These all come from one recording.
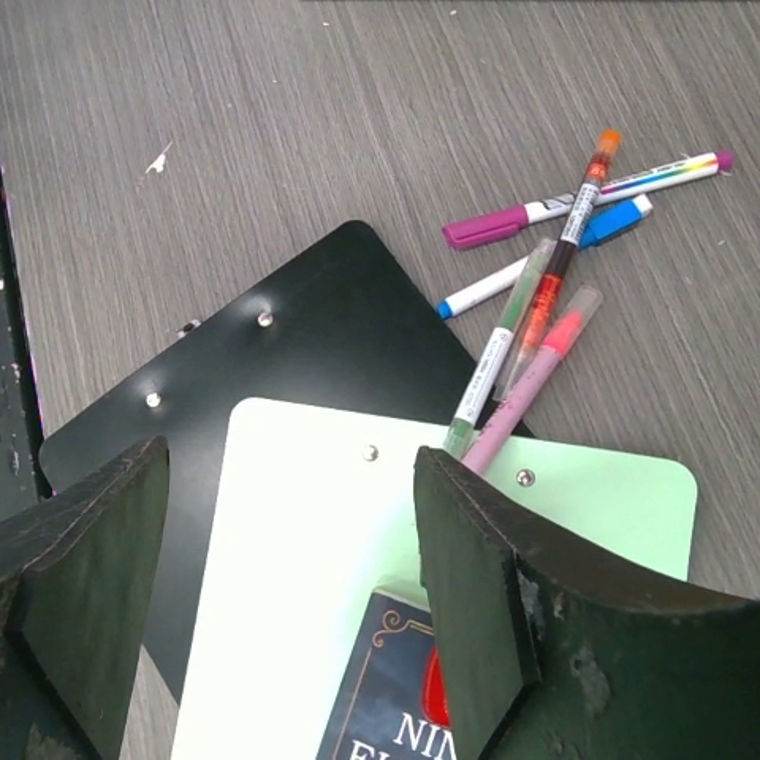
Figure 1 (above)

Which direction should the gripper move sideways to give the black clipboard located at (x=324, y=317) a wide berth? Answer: left
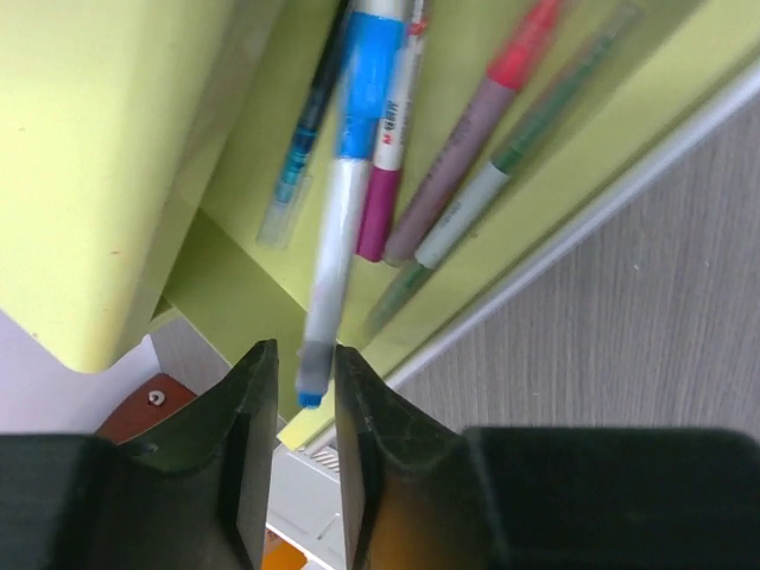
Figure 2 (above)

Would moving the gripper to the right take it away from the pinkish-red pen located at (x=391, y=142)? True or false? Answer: false
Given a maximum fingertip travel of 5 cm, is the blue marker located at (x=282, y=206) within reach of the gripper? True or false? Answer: false
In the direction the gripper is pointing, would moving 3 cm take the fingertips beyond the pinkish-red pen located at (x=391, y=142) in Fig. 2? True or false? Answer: false
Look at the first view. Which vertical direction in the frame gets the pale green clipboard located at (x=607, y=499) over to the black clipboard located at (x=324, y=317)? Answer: up
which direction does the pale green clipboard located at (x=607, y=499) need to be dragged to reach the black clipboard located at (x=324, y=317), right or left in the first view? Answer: left
